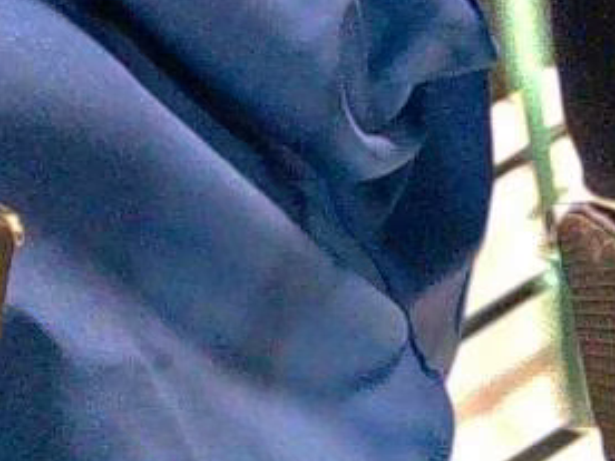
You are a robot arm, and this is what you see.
**From the viewpoint of this shot, is the spot at pixel (128,426) under 8 centimeters away?**
no

**Q: distance between the blue cloth at (170,148) and the spot at pixel (250,56)? Report lengths in centimeters. Tell me briefly.**
3.0 centimeters

**Is the spot at pixel (212,206) or is the spot at pixel (96,373) the farther one from the camera? Tell me briefly.**
That's the spot at pixel (212,206).

**The spot at pixel (250,56) closer than 40 centimeters to the lens?**
yes

